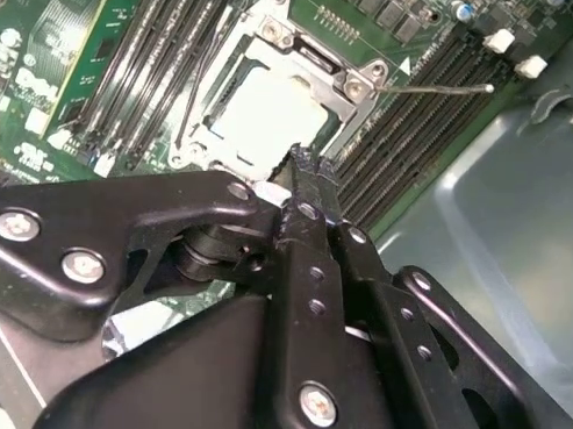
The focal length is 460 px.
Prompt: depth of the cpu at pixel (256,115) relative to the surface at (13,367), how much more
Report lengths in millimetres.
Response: About 156 mm

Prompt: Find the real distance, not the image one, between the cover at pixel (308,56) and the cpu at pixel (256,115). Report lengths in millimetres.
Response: About 36 mm

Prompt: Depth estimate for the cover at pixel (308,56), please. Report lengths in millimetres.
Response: About 207 mm

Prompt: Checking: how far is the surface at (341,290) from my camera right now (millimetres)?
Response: About 93 mm

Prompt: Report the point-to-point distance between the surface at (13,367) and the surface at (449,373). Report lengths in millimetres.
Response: About 70 mm

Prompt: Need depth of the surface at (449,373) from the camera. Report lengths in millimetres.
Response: About 84 mm

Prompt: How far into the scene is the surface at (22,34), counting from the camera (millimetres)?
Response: About 203 mm

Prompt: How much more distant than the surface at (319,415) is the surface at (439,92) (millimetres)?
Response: About 156 mm

